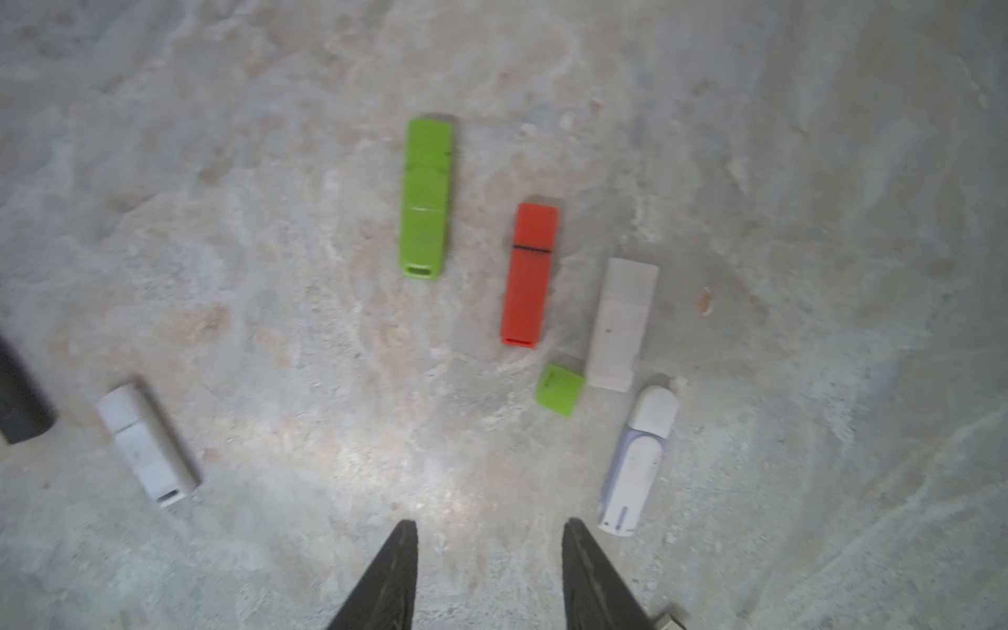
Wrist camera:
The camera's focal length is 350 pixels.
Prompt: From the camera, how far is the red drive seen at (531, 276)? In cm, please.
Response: 15.0 cm

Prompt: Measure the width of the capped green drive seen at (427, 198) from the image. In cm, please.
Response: 2.0 cm

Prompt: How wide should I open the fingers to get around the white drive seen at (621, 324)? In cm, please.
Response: 2.2 cm

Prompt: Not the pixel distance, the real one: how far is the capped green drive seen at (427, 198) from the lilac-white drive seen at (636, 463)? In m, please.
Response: 0.140 m

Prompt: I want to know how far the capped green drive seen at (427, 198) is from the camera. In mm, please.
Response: 145 mm

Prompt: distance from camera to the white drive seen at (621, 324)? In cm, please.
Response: 15.2 cm

